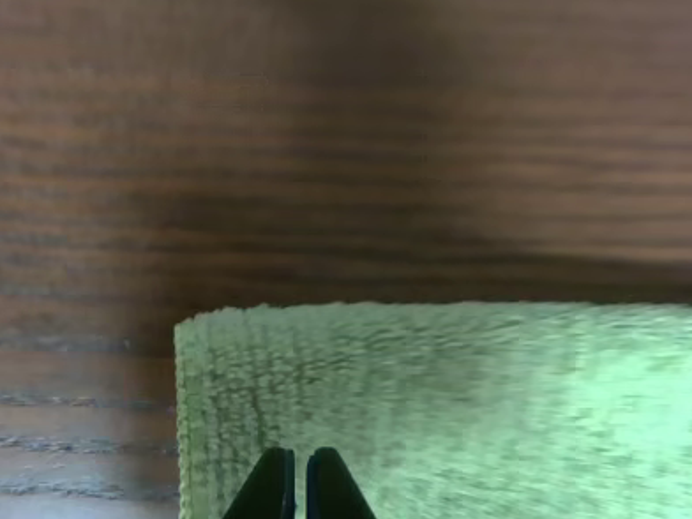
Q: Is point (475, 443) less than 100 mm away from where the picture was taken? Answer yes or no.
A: No.
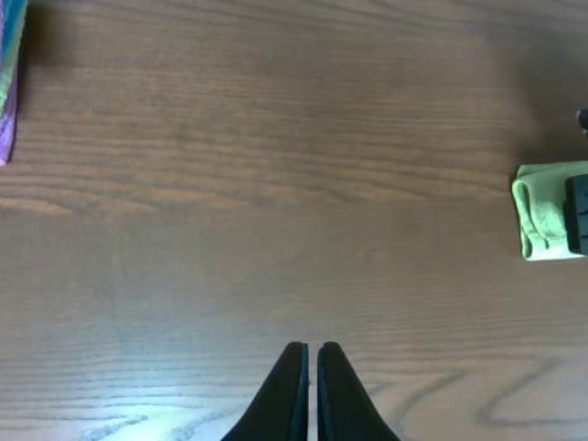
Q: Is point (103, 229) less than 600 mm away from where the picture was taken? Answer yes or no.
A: Yes.
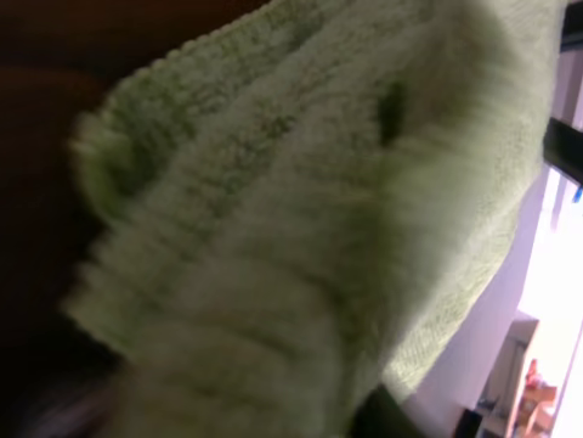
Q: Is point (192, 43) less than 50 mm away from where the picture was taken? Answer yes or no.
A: No.
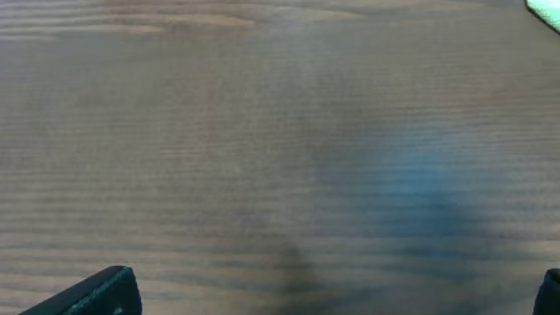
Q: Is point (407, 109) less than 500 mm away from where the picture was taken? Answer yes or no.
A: Yes.
